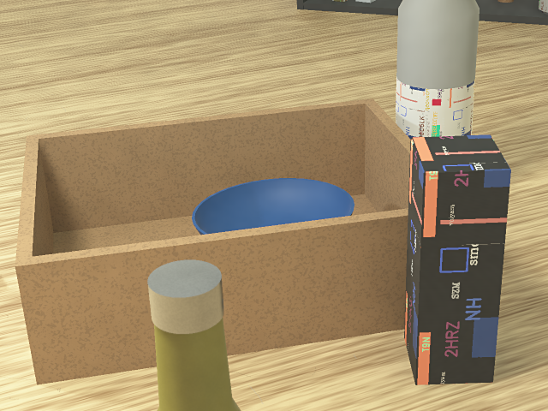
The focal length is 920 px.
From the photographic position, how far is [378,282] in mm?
839

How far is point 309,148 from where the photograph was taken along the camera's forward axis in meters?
1.08

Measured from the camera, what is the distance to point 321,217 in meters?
0.98

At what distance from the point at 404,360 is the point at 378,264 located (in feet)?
0.29

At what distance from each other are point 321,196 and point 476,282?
0.29 metres

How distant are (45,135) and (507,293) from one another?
0.52 metres

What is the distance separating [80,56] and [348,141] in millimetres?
787

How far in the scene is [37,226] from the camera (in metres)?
0.86

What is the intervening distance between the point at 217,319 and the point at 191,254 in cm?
41.6

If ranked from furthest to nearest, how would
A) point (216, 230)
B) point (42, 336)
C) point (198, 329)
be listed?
point (216, 230), point (42, 336), point (198, 329)

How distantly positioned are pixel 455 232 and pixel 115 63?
1062mm

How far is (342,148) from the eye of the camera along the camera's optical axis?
1094mm

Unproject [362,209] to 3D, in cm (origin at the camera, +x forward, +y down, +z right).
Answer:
(108.9, 0.5, 10.5)

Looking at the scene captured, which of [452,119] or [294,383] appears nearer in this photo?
[294,383]

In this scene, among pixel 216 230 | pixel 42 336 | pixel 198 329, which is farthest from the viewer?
pixel 216 230

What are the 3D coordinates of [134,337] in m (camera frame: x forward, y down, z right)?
(0.810, 0.116, -0.123)

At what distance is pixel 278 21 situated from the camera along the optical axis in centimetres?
187.4

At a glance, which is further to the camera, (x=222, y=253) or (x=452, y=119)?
(x=452, y=119)

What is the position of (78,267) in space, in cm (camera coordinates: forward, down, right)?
(76.9, 5.2, -16.3)

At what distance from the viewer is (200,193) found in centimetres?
108.0

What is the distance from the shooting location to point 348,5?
1.92 meters

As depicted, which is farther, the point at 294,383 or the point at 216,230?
the point at 216,230

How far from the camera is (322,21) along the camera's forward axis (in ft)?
6.11
